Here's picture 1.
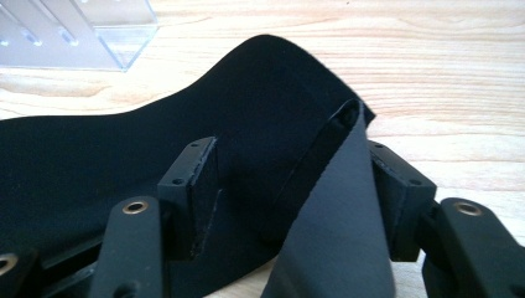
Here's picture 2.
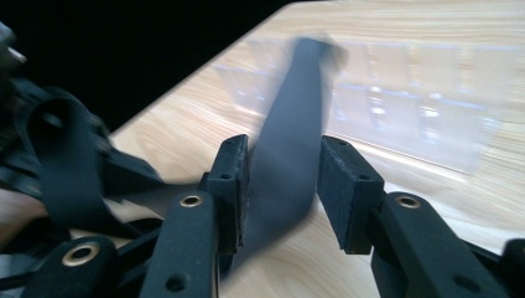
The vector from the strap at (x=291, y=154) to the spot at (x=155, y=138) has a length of 34.0 cm.
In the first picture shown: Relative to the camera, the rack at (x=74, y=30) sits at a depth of 18.7 cm.
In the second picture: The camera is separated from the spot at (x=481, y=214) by 17.6 cm.
